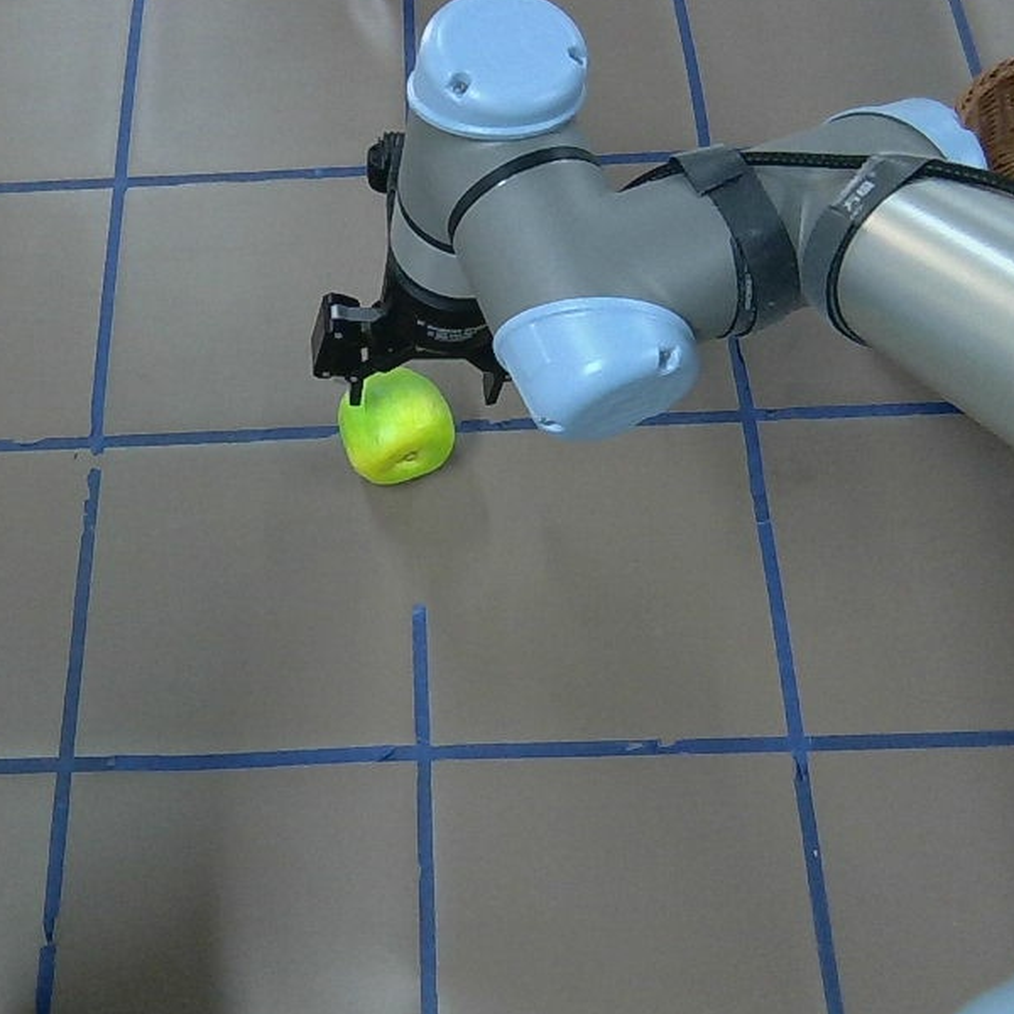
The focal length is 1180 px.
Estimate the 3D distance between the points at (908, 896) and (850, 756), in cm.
8.9
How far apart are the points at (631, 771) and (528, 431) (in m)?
0.251
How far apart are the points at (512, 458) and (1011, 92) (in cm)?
48.6
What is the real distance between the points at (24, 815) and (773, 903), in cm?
48.7
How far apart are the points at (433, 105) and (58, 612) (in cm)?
49.2
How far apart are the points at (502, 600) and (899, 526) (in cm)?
28.5
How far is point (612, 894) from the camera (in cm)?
74.3
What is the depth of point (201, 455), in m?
0.885
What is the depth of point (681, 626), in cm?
81.2
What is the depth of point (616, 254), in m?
0.486
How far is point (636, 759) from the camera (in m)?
0.776
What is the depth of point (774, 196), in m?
0.493
